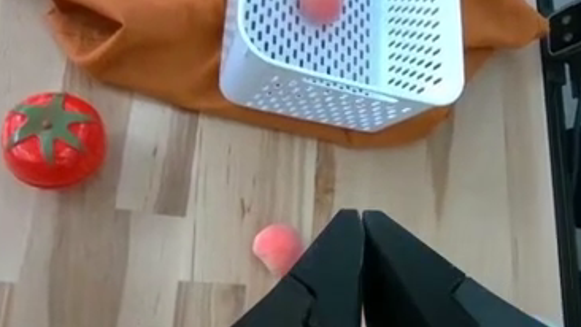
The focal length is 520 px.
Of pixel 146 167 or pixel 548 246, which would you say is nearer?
pixel 146 167

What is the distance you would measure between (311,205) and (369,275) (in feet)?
0.937

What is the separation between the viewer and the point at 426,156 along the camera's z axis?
414 millimetres

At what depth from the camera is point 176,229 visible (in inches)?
13.33

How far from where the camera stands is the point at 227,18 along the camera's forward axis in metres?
0.350

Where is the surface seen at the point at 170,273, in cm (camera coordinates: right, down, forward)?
(-7.5, 6.9, 33.1)

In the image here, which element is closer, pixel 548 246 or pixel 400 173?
pixel 400 173

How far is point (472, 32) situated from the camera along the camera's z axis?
42.3 centimetres

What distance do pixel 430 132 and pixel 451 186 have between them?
4.7cm

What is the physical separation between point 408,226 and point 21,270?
0.261 metres

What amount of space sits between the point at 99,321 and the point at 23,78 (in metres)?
0.156

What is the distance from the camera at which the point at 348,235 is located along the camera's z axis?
3.60 inches

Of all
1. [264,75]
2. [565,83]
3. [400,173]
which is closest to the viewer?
[264,75]

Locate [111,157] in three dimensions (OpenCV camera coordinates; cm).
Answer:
(-11.3, -0.4, 33.4)

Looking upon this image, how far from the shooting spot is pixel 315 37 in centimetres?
39.7

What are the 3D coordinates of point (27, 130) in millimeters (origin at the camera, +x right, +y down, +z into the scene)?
(-138, -17, 279)

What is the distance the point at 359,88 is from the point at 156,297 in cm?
17.9

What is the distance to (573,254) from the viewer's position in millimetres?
442

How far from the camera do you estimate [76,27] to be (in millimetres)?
335

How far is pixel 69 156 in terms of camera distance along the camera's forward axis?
28.2cm

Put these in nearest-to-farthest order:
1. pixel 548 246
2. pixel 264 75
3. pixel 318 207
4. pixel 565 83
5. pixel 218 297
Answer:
pixel 264 75
pixel 218 297
pixel 318 207
pixel 548 246
pixel 565 83

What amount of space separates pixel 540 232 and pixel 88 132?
1.211 ft
